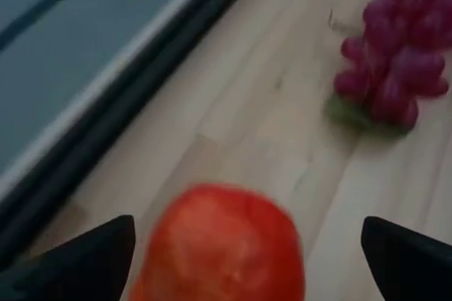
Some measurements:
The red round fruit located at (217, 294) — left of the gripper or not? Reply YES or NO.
YES

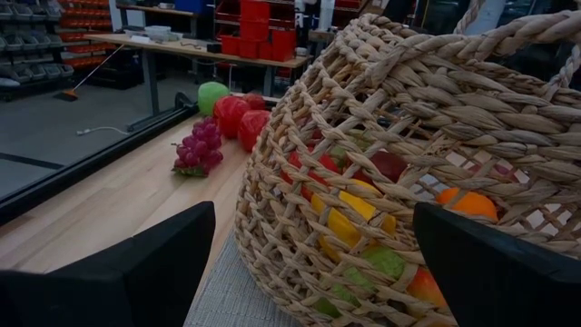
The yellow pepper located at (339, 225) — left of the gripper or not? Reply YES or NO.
NO

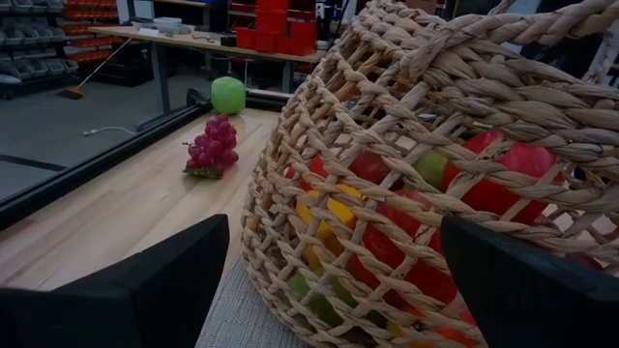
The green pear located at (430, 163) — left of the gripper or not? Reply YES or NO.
NO

